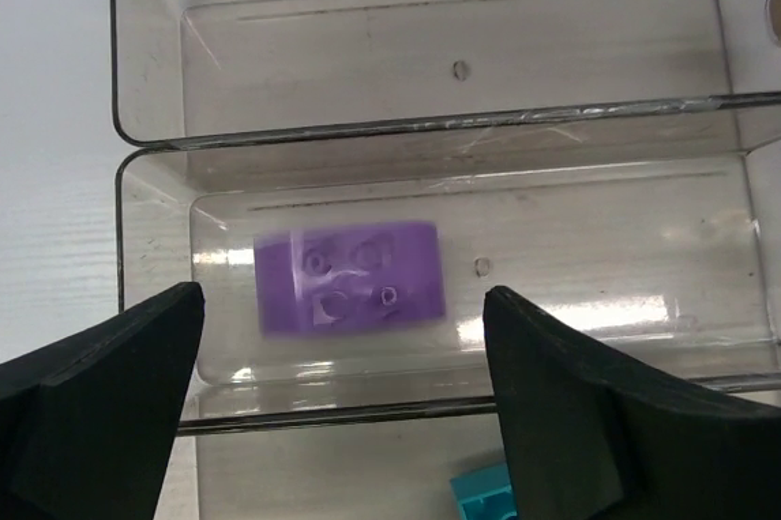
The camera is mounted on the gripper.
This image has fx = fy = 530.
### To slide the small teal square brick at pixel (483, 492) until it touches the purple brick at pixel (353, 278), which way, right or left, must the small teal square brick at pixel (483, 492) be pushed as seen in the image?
left

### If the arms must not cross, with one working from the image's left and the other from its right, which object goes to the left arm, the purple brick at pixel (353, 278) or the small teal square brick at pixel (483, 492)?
the purple brick

